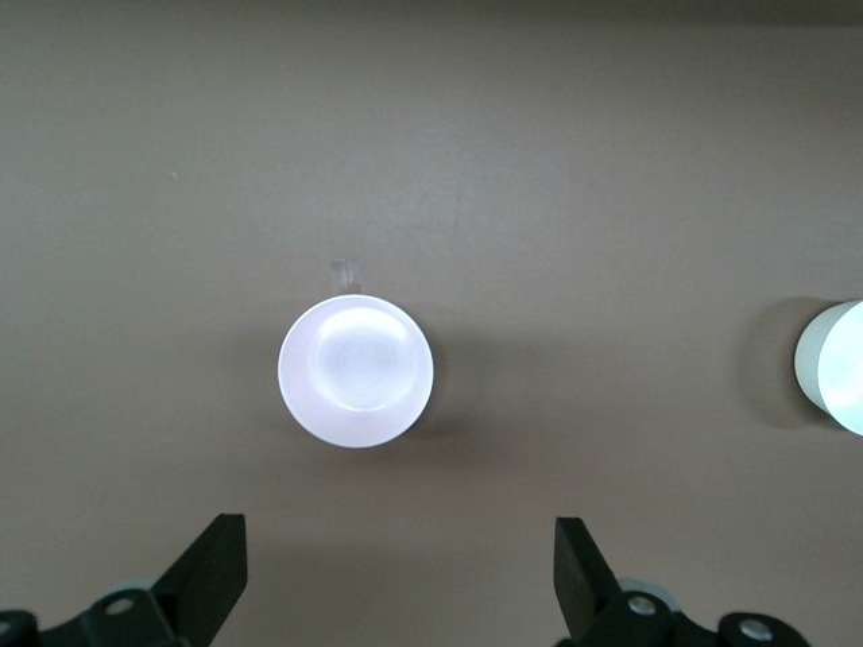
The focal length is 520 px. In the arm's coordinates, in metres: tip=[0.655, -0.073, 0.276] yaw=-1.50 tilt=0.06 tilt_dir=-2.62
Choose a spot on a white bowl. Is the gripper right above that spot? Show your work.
White bowl: at (355, 357)
Going straight down, the gripper lands at: (415, 357)
Offset right in the image: about -0.051 m
Offset up in the image: about 0.000 m
Image right, in the arm's axes = (cos(yaw), sin(yaw)) = (cos(-1.50), sin(-1.50)) = (0.071, -0.997)
Image up, in the arm's axes = (-sin(yaw), cos(yaw)) = (0.997, 0.071)
Move = offset right * image right + offset up * image up = -0.051 * (0.071, -0.997) + 0.000 * (0.997, 0.071) = (-0.004, 0.051) m
Target = tip + move = (0.655, -0.073) + (-0.004, 0.051) = (0.651, -0.022) m
Distance to move = sqrt((-0.004)^2 + 0.051^2) = 0.051 m
Lined up (within 0.02 m)? 0.051 >= 0.02, so no
